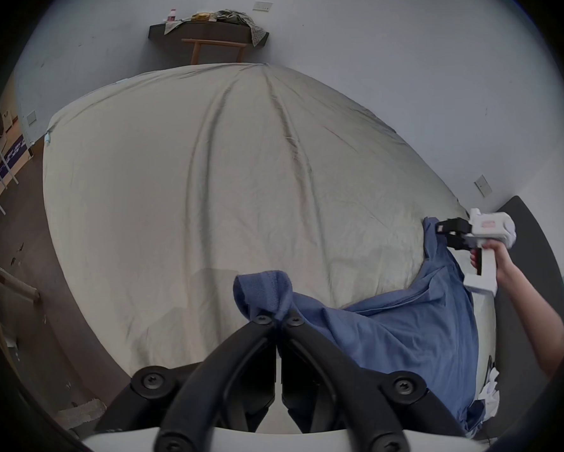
point <166, 252> z-depth (cm): 16
depth of point <328, 134> (cm): 46
point <429, 216> vs point <169, 359> farther: point <429, 216>
range point <169, 359> to point <328, 134> (cm): 56
point <315, 244> z-depth (cm): 24
nearer to lens (point <194, 320> / point <371, 290>): point <194, 320>
